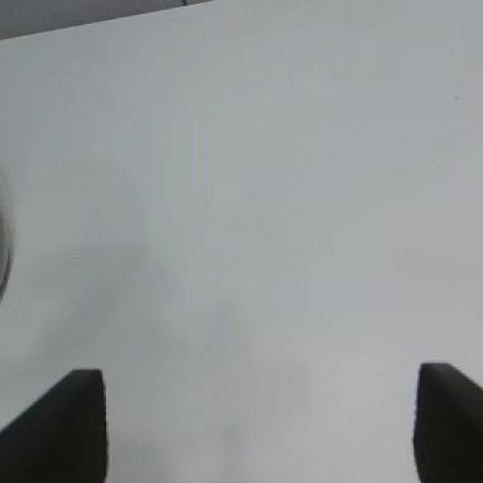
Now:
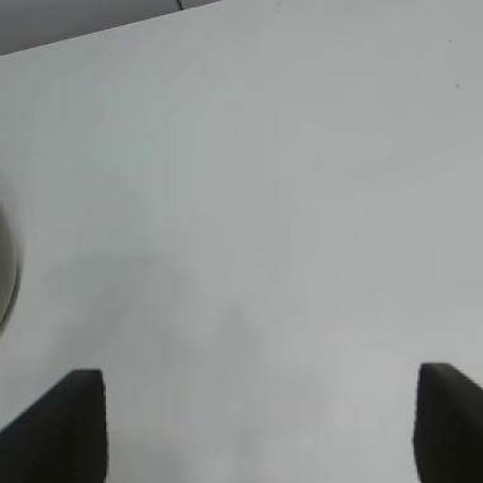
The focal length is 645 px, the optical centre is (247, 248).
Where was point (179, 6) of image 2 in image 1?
[184, 1]
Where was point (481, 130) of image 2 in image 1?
[481, 142]
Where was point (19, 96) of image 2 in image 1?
[18, 82]
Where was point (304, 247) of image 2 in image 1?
[300, 250]
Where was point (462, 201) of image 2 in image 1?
[460, 211]
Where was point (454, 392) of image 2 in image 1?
on the gripper
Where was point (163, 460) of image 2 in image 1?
[148, 458]
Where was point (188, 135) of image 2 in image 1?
[188, 131]
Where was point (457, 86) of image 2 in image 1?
[459, 96]
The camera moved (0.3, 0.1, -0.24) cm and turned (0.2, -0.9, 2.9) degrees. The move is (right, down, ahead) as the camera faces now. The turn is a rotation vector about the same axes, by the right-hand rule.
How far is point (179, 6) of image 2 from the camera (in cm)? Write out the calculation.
Same point in image 1: (184, 1)
Lens distortion: small
With the camera's turn undone = (184, 1) rotated by (-0.2, 0.9, -2.9) degrees = (182, 7)
Disparity in x = 182 − 179 = 3 px, too small to triangulate
Depth ≈ 56.0 cm
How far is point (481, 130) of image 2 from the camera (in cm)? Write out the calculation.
Same point in image 1: (481, 142)
Lens distortion: small
With the camera's turn undone = (481, 142) rotated by (-0.2, 0.9, -2.9) degrees = (487, 132)
Disparity in x = 487 − 481 = 6 px, too small to triangulate
Depth ≈ 35.6 cm
